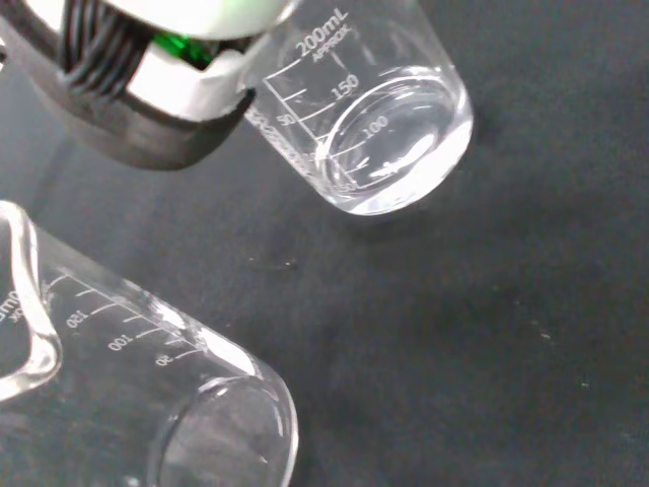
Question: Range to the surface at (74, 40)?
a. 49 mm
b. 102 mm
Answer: b.

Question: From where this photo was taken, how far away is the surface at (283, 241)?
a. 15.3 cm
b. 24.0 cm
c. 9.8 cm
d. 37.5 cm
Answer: b.

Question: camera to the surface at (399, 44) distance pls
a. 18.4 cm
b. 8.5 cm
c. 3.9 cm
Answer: a.

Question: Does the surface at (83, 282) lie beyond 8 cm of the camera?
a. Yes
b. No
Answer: a.

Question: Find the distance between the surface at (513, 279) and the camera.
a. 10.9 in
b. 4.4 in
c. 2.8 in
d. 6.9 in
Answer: d.

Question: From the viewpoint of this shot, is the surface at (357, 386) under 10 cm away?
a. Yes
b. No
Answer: b.

